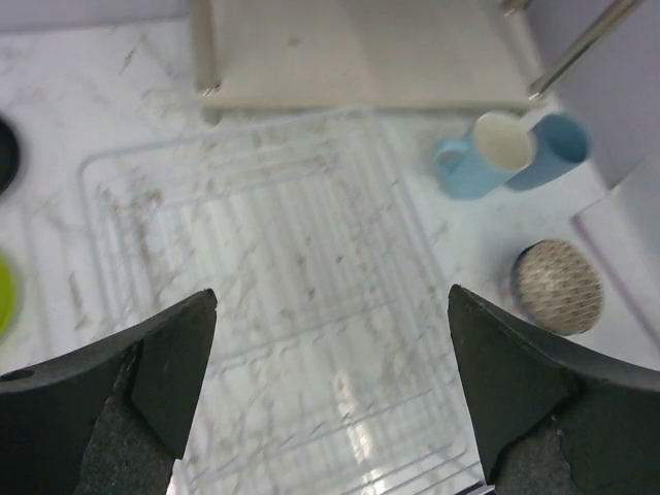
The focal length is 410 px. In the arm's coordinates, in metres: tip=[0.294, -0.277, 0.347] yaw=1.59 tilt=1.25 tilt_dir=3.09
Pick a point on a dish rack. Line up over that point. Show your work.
Dish rack: at (268, 268)
Where the gripper would land: (269, 367)
Gap right in the image ≈ -0.008 m
Gap up in the image ≈ 0.115 m
Image right, in the arm's axes = (cos(yaw), sin(yaw)) = (cos(1.59), sin(1.59)) = (-0.019, 1.000)
Image up, in the arm's axes = (-sin(yaw), cos(yaw)) = (-1.000, -0.019)
Move = gap right · image right + gap up · image up = -0.008 · (-0.019, 1.000) + 0.115 · (-1.000, -0.019) = (-0.115, -0.010) m
Goal = tip + move = (0.294, -0.277) + (-0.115, -0.010) = (0.179, -0.287) m
Distance to move = √((-0.115)² + (-0.010)²) = 0.115 m
Lined up before the move (within 0.02 m)? 0.115 ≥ 0.02, so no
